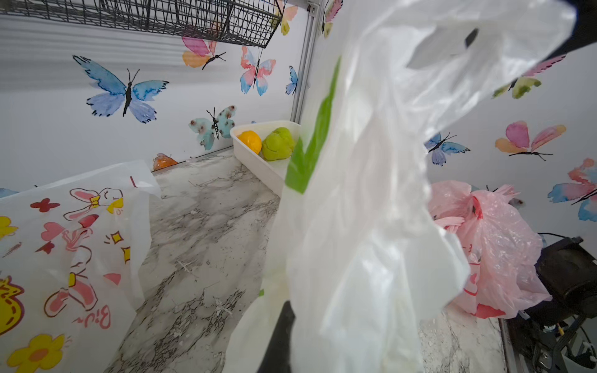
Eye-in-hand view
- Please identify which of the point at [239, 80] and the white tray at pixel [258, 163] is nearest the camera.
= white tray at pixel [258, 163]
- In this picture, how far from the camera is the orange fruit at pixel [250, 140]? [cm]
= 55
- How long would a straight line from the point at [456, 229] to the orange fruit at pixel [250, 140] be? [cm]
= 47
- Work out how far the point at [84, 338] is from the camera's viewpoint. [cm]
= 20
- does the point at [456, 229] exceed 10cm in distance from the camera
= yep
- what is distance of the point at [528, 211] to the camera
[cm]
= 58
